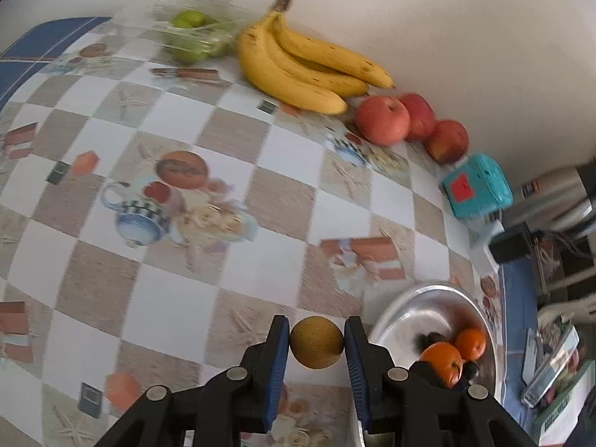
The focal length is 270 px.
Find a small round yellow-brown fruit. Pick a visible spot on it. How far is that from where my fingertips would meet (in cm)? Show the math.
Where the fingertips would meet: pixel (313, 322), depth ≈ 13.1 cm
Small round yellow-brown fruit: pixel (314, 338), depth ≈ 11.5 cm
Forward = object depth - fingertip depth = 11.5 - 13.1 = -1.6 cm
Right of the fingertips ≈ 0.1 cm
Down from the fingertips ≈ 0.3 cm
Straight-line distance = √(forward² + right² + down²) = √((-1.6)² + 0.1² + 0.3²) = 1.6 cm
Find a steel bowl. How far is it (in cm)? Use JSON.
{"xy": [433, 306], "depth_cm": 27.7}
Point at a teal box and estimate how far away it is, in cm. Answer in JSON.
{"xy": [477, 188], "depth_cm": 32.5}
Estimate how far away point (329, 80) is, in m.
0.30
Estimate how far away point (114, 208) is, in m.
0.18
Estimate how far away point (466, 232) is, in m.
0.38
